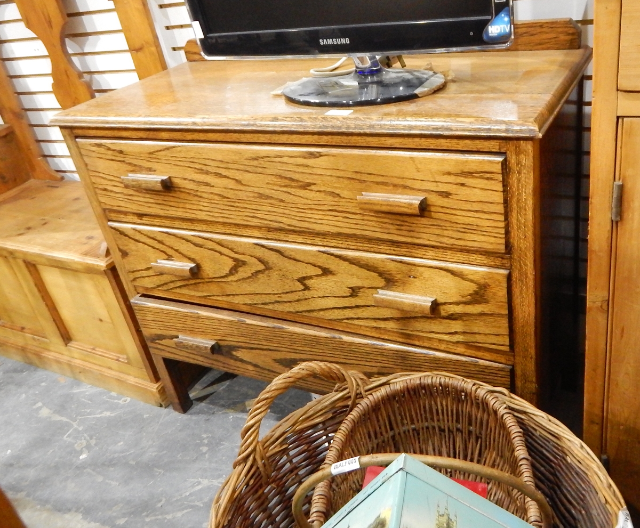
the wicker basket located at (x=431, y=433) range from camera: 171 centimeters
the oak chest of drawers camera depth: 166 centimeters
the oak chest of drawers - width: 78 centimeters
